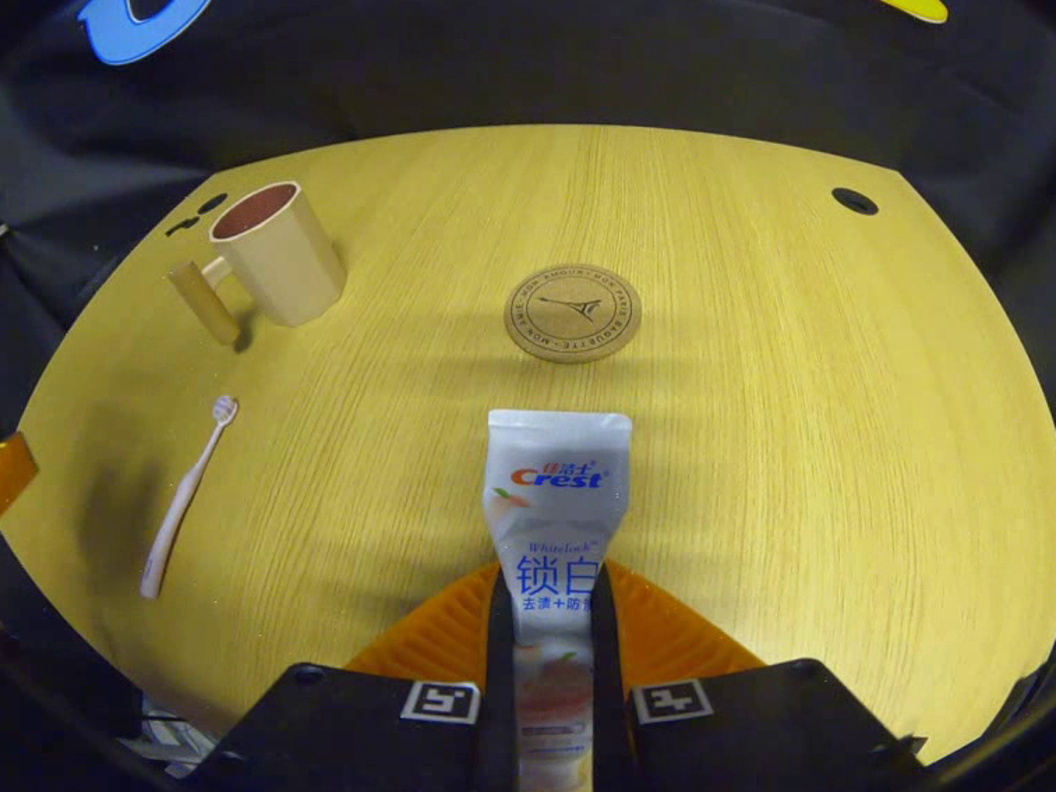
Is the left half of the image free of the beige handled cup? Answer: No.
Is the beige handled cup closer to the image's right edge than to its left edge? Answer: No.
